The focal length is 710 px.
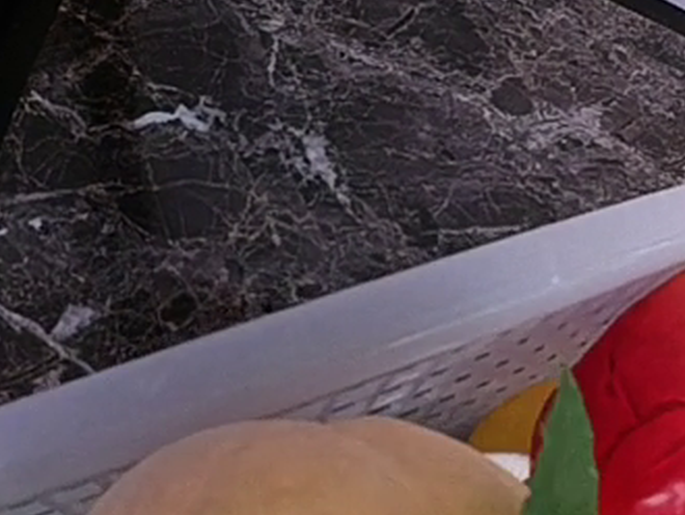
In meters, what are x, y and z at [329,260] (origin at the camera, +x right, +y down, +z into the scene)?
(-0.004, 0.001, 0.223)

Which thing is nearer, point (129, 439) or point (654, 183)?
point (129, 439)

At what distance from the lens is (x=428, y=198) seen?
0.236m

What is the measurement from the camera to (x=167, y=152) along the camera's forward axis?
22.0cm

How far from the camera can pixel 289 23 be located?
242 mm

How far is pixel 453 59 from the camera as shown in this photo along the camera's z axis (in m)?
0.253

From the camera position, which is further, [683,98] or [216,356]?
[683,98]

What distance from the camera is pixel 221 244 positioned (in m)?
0.217

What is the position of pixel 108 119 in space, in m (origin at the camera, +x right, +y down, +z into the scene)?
(-0.075, -0.045, 0.219)

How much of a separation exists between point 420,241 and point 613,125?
98 mm

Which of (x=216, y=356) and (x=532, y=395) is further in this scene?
(x=532, y=395)

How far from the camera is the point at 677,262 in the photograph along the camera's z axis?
0.131 meters

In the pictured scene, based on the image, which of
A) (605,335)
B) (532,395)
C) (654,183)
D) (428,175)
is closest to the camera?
(605,335)

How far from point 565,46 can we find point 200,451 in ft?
0.790

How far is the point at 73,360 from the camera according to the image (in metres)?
0.198

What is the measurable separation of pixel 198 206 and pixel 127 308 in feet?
0.126

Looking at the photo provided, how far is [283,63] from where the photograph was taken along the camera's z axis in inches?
9.33

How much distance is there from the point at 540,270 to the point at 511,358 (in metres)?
0.031

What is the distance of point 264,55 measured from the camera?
236 millimetres

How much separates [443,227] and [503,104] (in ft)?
0.183

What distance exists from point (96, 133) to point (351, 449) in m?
0.170

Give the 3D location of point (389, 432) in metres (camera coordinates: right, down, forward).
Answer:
(0.006, 0.021, 0.085)

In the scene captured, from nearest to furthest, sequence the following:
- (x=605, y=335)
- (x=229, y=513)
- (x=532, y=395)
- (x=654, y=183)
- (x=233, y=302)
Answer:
(x=229, y=513), (x=605, y=335), (x=532, y=395), (x=233, y=302), (x=654, y=183)
